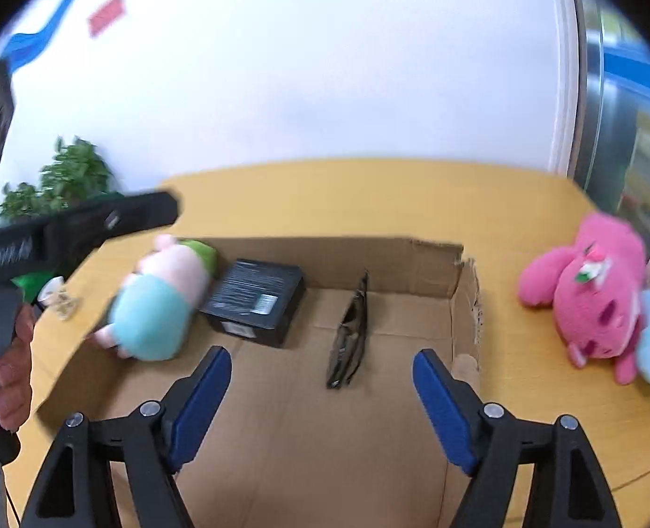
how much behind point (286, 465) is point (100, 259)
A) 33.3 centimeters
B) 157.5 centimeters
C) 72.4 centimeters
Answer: A)
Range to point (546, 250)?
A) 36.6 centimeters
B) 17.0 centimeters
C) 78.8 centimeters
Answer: A)
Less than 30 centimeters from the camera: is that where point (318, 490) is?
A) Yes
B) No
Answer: A)
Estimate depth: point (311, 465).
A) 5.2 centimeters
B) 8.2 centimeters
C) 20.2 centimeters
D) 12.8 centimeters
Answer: C)
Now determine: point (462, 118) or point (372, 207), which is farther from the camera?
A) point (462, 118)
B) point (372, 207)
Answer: A)
